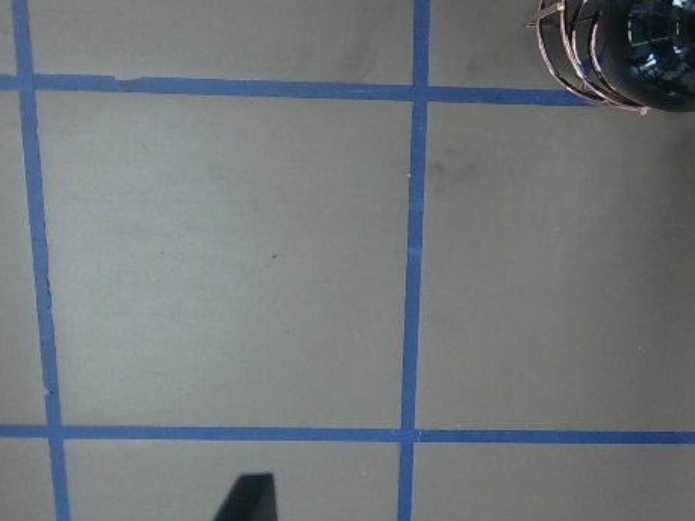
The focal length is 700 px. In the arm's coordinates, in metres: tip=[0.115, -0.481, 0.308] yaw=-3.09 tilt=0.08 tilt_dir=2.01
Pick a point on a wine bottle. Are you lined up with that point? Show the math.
Wine bottle: pixel (694, 14)
Going straight down, the gripper lands at: (438, 235)
Gap right in the image ≈ 0.090 m
Gap up in the image ≈ 0.118 m
Image right, in the arm's axes = (cos(yaw), sin(yaw)) = (cos(-3.09), sin(-3.09)) = (-0.999, -0.052)
Image up, in the arm's axes = (-sin(yaw), cos(yaw)) = (0.052, -0.999)
Move = gap right * image right + gap up * image up = 0.090 * (-0.999, -0.052) + 0.118 * (0.052, -0.999) = (-0.084, -0.123) m
Goal = tip + move = (0.115, -0.481) + (-0.084, -0.123) = (0.031, -0.604) m
Distance to move = sqrt((-0.084)^2 + (-0.123)^2) = 0.149 m
Lined up (within 0.02 m)? 0.149 >= 0.02, so no
